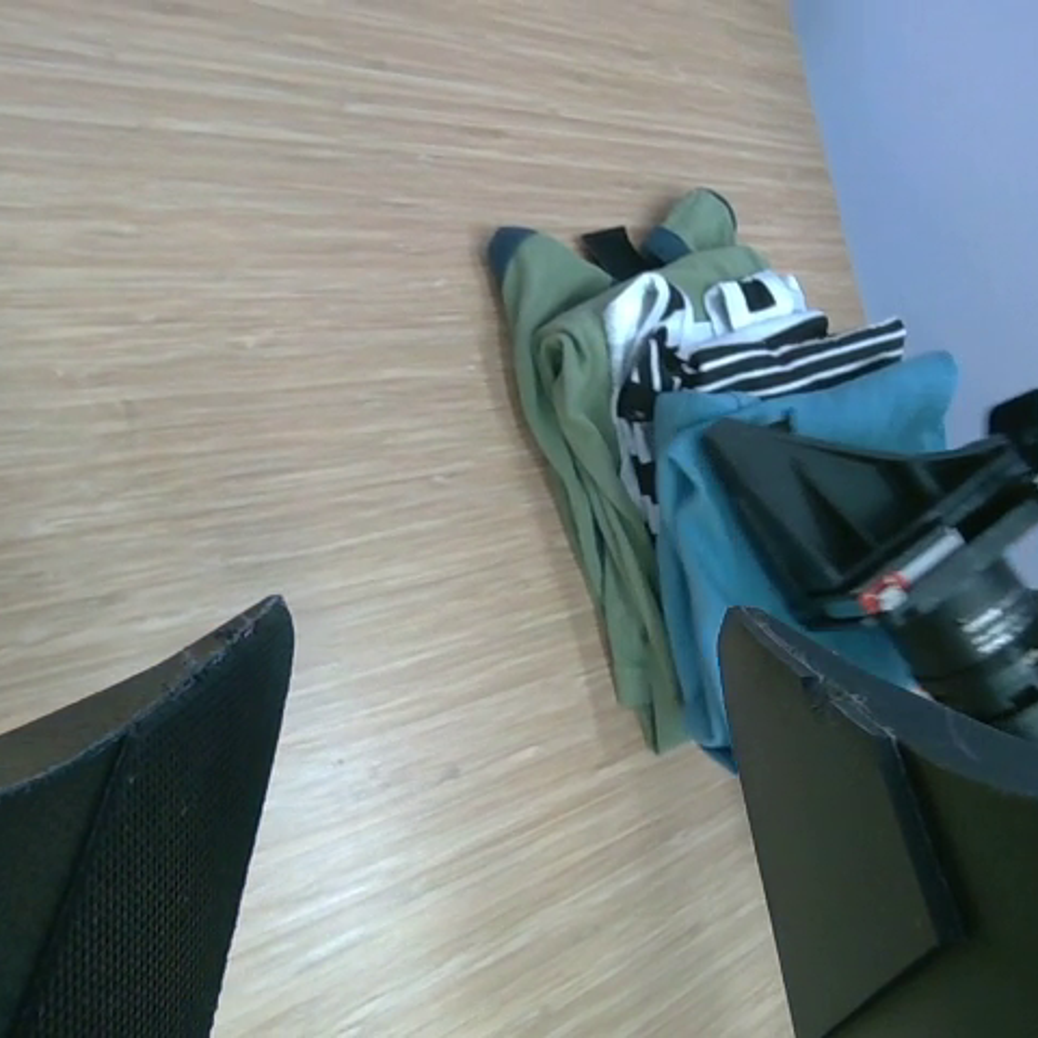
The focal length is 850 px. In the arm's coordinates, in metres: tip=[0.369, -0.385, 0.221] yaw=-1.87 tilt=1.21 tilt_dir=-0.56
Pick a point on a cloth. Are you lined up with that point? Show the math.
Cloth: pixel (892, 409)
Where the gripper would land, going straight down: (212, 688)
Error right in the picture ≈ 0.279 m
Error up in the picture ≈ 0.135 m
Picture right, in the arm's axes = (cos(yaw), sin(yaw)) = (cos(-1.87), sin(-1.87)) = (-0.295, -0.956)
Picture up, in the arm's axes = (-sin(yaw), cos(yaw)) = (0.956, -0.295)
Move = error right × picture right + error up × picture up = 0.279 × (-0.295, -0.956) + 0.135 × (0.956, -0.295) = (0.047, -0.307) m
Goal = tip + move = (0.369, -0.385) + (0.047, -0.307) = (0.416, -0.692) m
Length of the move = √(0.047² + (-0.307)²) = 0.311 m
Lined up (within 0.02 m)? 0.311 ≥ 0.02, so no
